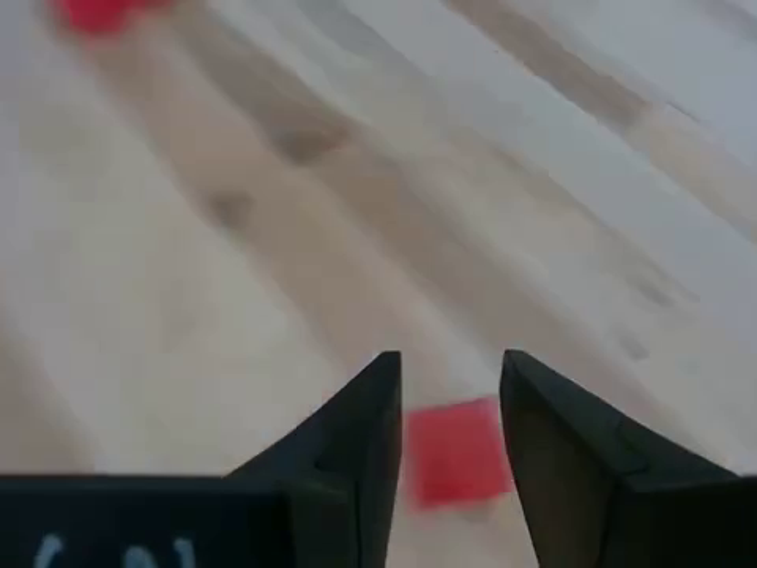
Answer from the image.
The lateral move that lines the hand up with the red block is 0.007 m right.
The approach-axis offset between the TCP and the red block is 0.053 m.
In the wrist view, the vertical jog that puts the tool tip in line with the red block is 0.063 m down.
